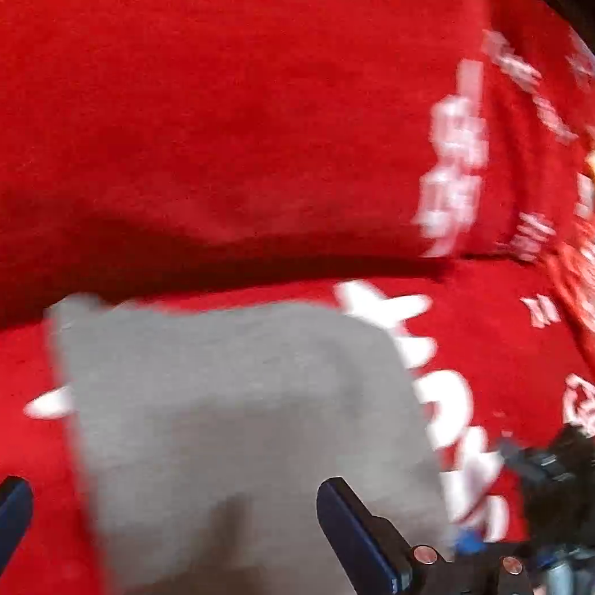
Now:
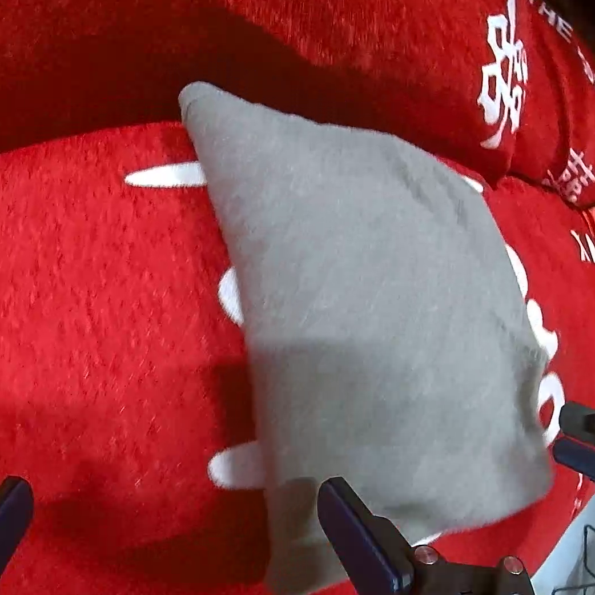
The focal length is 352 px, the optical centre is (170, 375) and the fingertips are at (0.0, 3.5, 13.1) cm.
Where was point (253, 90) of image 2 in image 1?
[145, 287]
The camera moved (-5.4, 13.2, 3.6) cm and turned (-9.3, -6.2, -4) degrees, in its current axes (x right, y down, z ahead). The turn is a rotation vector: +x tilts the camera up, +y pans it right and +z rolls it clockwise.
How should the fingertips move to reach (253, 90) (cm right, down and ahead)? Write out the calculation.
In image 1: (145, 287)
Lens distortion: too large to triangulate
Estimated depth ≈ 19.0 cm
Right of the camera ≈ 6.1 cm
Down from the camera ≈ -20.9 cm
From the fingertips = (right, down, depth) - fingertips = (6.1, -20.9, 19.0) - (0.0, 3.5, 13.1) = (6.1, -24.4, 5.9) cm
Is that point where the fingertips would close? no
